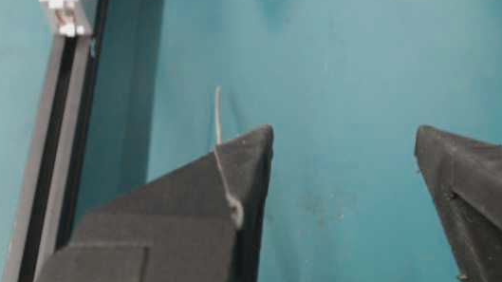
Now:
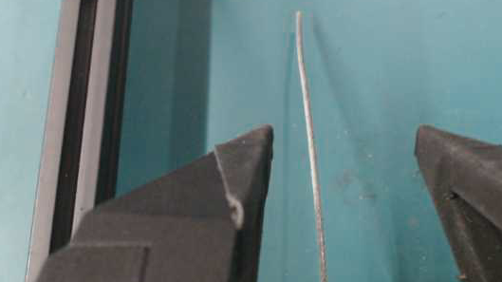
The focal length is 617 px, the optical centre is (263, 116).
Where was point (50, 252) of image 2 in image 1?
[28, 243]
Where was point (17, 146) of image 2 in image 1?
[1, 182]
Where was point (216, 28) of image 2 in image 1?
[158, 99]
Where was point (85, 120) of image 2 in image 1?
[58, 153]
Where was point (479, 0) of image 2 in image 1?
[349, 81]
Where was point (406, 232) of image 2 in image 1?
[293, 242]
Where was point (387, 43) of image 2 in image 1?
[283, 110]
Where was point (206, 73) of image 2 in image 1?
[149, 130]
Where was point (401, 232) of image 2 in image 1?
[290, 242]
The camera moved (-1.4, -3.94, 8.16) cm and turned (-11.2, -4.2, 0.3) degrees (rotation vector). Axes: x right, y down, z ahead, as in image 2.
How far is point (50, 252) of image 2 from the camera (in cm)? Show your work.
Match in image 1: (28, 243)
Lens distortion: small
With the camera's turn undone = (28, 243) rotated by (11.2, 4.2, -0.3) degrees = (83, 120)
Parallax in y = 120 - 252 = -132 px
Pixels from centre = 120 - 116 = 4 px
Depth = (focal length * move down - pixels from centre * move ahead) / parallax = (617 * (-3.94) - 4 * 8.16) / (-132) = (-2430.98 - 32.64) / (-132) = -2463.62 / (-132) = 18.7 cm
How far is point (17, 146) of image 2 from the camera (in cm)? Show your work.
Match in image 1: (1, 182)
Lens distortion: small
With the camera's turn undone = (1, 182) rotated by (11.2, 4.2, -0.3) degrees = (53, 62)
Parallax in y = 62 - 146 = -84 px
Pixels from centre = 62 - 116 = -54 px
Depth = (focal length * move down - pixels from centre * move ahead) / parallax = (617 * (-3.94) - (-54) * 8.16) / (-84) = (-2430.98 - (-440.64)) / (-84) = -1990.34 / (-84) = 23.7 cm
